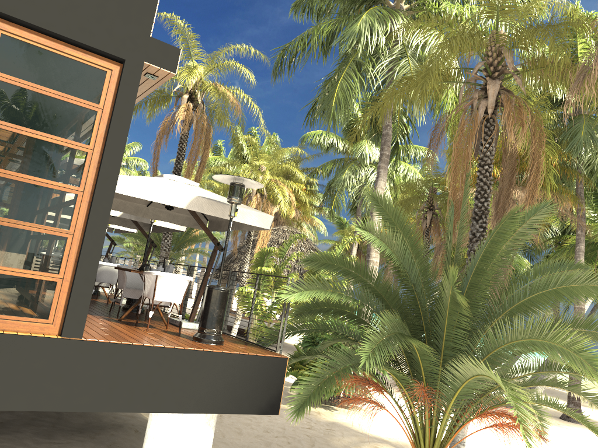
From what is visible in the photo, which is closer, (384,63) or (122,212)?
(122,212)

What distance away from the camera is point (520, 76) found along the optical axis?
34.3ft

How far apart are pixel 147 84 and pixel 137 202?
10.3 feet

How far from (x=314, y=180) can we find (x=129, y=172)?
26641 mm

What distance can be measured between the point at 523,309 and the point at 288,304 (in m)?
3.07

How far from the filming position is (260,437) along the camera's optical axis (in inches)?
363

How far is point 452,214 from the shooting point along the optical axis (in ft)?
27.9

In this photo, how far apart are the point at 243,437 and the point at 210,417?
3.30 metres

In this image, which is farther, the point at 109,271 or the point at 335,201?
the point at 335,201

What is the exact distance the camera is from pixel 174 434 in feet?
19.4

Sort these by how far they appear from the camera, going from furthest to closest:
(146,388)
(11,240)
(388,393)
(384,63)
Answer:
(384,63)
(388,393)
(146,388)
(11,240)

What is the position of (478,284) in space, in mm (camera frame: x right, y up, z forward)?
(2400, -948, 6921)

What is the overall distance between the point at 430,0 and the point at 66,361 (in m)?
15.4

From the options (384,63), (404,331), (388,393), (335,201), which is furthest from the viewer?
(335,201)

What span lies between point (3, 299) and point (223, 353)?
2.37 metres

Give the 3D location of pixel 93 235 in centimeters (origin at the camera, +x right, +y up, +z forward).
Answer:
(-209, -22, 528)

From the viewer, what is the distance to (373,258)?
580 inches

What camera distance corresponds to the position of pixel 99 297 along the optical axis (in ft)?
37.6

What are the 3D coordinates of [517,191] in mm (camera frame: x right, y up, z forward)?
(7673, 792, 18215)

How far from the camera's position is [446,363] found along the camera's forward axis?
702cm

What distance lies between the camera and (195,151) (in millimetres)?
20983

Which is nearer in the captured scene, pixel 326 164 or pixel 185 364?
pixel 185 364

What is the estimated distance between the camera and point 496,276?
748 cm
